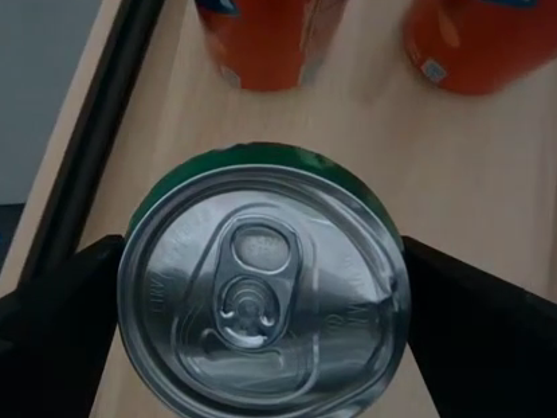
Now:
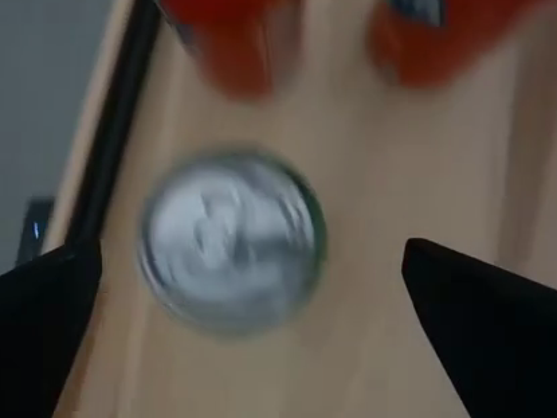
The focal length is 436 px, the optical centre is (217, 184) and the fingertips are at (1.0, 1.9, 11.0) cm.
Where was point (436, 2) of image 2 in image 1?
out of view
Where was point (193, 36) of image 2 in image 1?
out of view
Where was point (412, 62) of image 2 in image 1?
[467, 58]
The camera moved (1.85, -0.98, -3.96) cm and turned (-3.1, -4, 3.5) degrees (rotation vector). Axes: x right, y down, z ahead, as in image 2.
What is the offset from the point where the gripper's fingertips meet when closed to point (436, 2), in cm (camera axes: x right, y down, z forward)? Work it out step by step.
Same point in image 1: out of view, so can't triangulate
Estimated depth ≈ 15.6 cm
Right of the camera = (x − centre x) × depth ÷ focal length = (436 − 217) × 15.6 ÷ 436 = 7.8 cm
Down from the camera = (y − centre y) × depth ÷ focal length = (2 − 184) × 15.6 ÷ 436 = -6.5 cm
From the fingertips = (right, down, depth) − fingertips = (7.8, -6.5, 15.6) − (1.0, 1.9, 11.0) = (6.8, -8.4, 4.6) cm
If I closed now, would that point be between the fingertips? no
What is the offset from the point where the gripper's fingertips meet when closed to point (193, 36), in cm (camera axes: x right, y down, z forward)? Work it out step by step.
Same point in image 1: out of view, so can't triangulate
Estimated depth ≈ 17.4 cm
Right of the camera = (x − centre x) × depth ÷ focal length = (193 − 217) × 17.4 ÷ 436 = -1.0 cm
Down from the camera = (y − centre y) × depth ÷ focal length = (36 − 184) × 17.4 ÷ 436 = -5.9 cm
From the fingertips = (right, down, depth) − fingertips = (-1.0, -5.9, 17.4) − (1.0, 1.9, 11.0) = (-2.0, -7.8, 6.4) cm
If I closed now, would that point be between the fingertips? no
